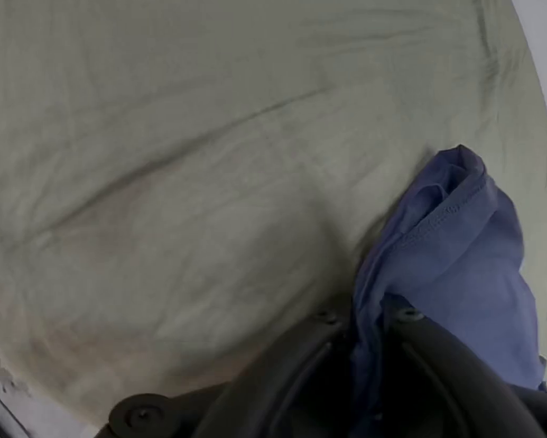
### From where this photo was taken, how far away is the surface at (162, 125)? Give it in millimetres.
It's roughly 72 millimetres from the lens.

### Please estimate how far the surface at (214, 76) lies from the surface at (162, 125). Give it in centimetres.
The distance is about 2.1 centimetres.

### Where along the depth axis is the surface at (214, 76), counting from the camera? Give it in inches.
3.1 inches or so.

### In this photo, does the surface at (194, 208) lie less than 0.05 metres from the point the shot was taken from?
No

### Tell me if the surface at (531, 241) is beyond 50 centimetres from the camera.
No

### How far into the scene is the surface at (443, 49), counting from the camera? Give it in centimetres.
It's 16.7 centimetres away.

